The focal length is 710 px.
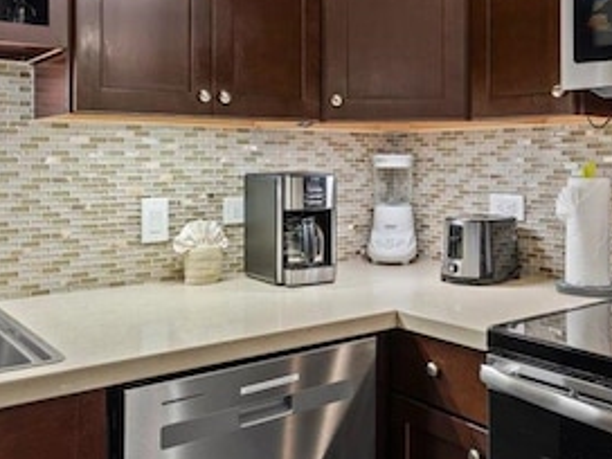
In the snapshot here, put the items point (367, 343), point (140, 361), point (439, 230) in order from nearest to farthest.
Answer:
point (140, 361) → point (367, 343) → point (439, 230)

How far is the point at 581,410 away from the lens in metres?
1.26

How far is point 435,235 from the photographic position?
2401 millimetres

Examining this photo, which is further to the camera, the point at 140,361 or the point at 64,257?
the point at 64,257

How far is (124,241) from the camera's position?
1.97 metres

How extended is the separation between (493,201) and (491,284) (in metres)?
0.34

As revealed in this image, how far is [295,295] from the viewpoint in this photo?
6.05 feet

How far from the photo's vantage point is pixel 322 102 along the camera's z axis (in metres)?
1.97

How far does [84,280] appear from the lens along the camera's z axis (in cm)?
191

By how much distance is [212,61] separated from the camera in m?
1.74

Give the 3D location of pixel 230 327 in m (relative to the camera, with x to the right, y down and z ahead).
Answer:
(-0.16, 0.20, 1.52)

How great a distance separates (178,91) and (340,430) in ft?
2.84

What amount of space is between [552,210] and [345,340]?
31.5 inches

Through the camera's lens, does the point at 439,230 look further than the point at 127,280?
Yes

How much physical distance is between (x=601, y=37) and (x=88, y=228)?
1349 millimetres

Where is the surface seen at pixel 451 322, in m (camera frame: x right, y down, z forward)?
(0.31, 0.19, 1.55)

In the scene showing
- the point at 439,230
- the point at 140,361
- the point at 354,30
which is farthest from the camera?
the point at 439,230

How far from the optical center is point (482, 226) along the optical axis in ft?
6.36

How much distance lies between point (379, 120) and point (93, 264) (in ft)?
2.83

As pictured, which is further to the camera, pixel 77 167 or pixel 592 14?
pixel 77 167

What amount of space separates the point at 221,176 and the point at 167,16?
591 millimetres

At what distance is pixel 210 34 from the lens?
68.4 inches

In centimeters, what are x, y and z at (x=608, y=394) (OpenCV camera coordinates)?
(51, 27, 124)
